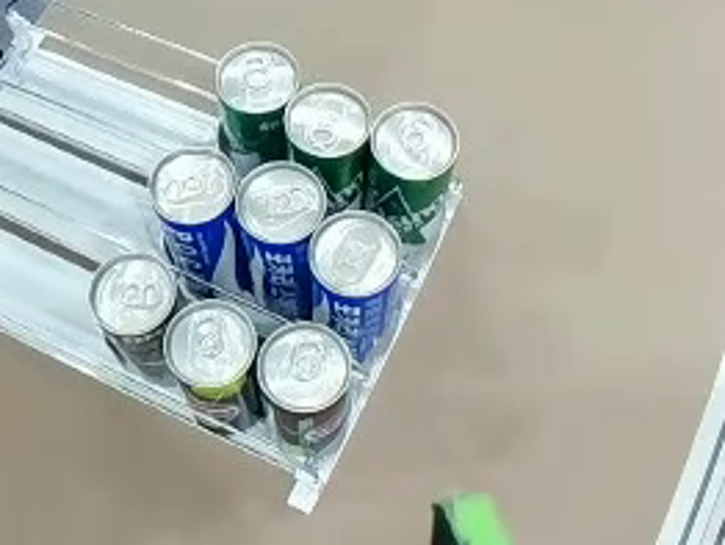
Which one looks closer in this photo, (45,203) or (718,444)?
(45,203)

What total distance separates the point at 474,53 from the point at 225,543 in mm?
413

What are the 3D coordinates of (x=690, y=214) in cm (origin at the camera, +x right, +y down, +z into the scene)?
(24.9, -4.0, 72.5)

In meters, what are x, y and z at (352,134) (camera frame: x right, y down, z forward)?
(-0.005, -0.080, 0.576)

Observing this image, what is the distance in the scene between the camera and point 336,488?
64.3 centimetres

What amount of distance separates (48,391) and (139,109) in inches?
8.96

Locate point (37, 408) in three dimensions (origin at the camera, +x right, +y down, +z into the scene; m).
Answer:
(-0.220, 0.095, 0.652)

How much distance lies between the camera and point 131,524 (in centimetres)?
62.7

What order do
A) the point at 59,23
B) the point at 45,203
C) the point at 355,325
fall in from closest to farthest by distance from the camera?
the point at 355,325 → the point at 45,203 → the point at 59,23

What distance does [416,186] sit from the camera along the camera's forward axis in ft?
1.881

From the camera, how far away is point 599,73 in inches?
30.22

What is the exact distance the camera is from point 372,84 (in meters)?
0.756

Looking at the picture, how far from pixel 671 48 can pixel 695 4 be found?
0.188 feet

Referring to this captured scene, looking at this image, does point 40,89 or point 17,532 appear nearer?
point 17,532

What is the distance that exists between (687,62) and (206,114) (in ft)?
1.284

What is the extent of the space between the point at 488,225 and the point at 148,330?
278mm

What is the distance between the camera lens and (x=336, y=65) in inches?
29.98

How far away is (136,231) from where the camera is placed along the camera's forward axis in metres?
0.698

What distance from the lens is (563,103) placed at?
0.756m

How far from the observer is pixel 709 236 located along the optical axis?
2.357 ft

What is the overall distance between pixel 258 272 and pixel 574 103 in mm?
303

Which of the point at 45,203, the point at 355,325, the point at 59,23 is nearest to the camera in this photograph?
the point at 355,325

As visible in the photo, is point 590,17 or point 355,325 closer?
point 355,325
